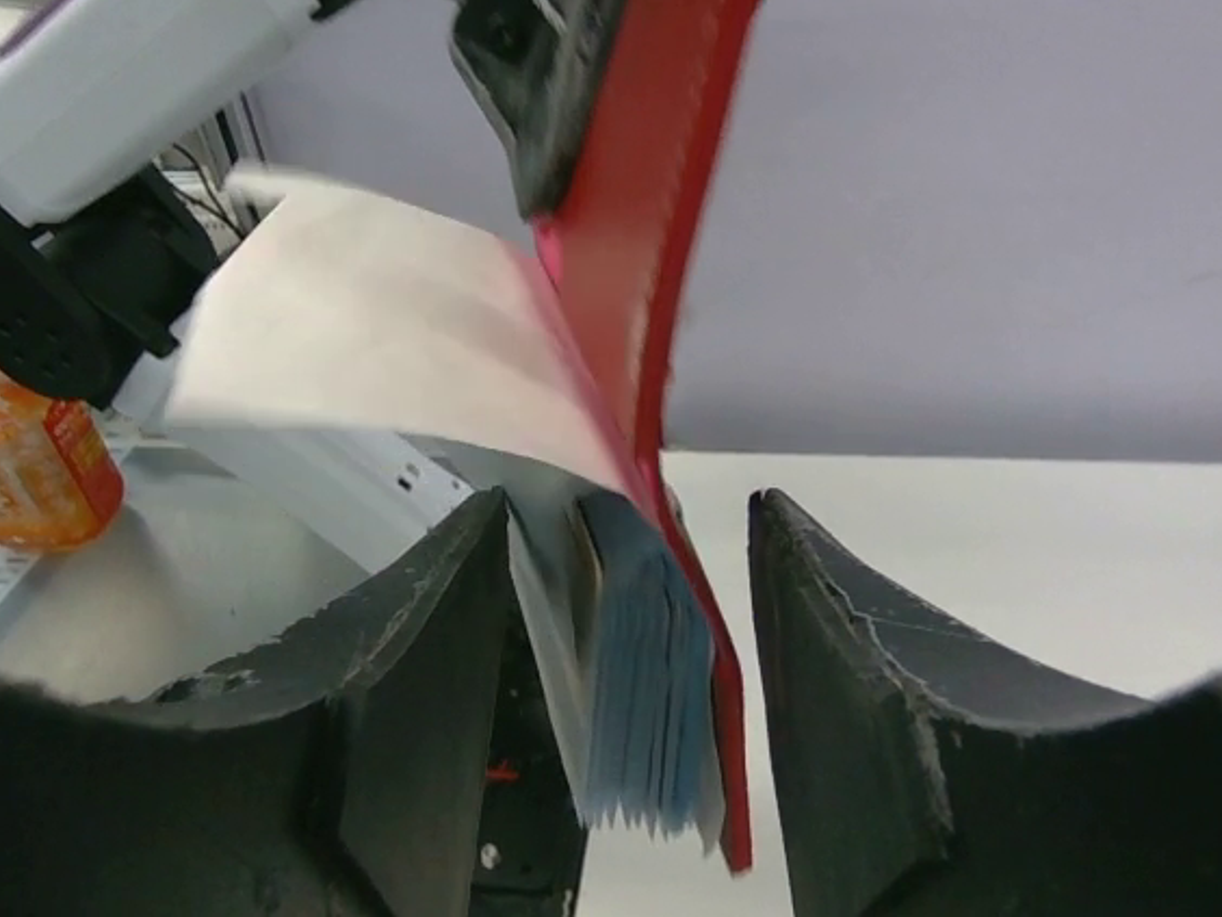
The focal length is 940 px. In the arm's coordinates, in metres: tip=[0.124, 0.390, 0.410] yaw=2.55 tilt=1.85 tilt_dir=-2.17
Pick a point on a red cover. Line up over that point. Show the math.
Red cover: at (618, 233)
Where the gripper would land: (626, 505)
Offset right in the image ≈ 0.001 m
Offset up in the image ≈ -0.004 m
Image right, in the arm's axes = (cos(yaw), sin(yaw)) = (cos(2.55), sin(2.55)) = (-0.830, 0.558)
Image up, in the arm's axes = (-sin(yaw), cos(yaw)) = (-0.558, -0.830)
Move = offset right × image right + offset up × image up = 0.001 × (-0.830, 0.558) + (-0.004) × (-0.558, -0.830) = (0.001, 0.004) m
New position = tip + move = (0.124, 0.390) + (0.001, 0.004) = (0.125, 0.394) m
Distance to move = √(0.001² + 0.004²) = 0.004 m
Already lined up (within 0.02 m)? 0.004 < 0.02, so yes
